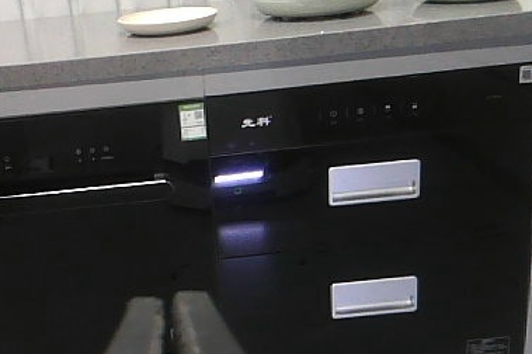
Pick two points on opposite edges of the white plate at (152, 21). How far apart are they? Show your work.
Real size: about 18.6 cm
Edge pixels: (118, 21), (212, 21)
Apparent size = 212 - 118 = 94 px
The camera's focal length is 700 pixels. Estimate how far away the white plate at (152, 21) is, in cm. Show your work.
Depth = focal length * real size / apparent size = 700 * 18.6 / 94 = 138.5 cm
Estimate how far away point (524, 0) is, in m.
1.268
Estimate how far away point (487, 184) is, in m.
1.272
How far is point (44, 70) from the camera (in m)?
1.163
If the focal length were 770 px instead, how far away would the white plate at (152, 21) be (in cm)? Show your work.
Depth = focal length * real size / apparent size = 770 * 18.6 / 94 = 152.4 cm
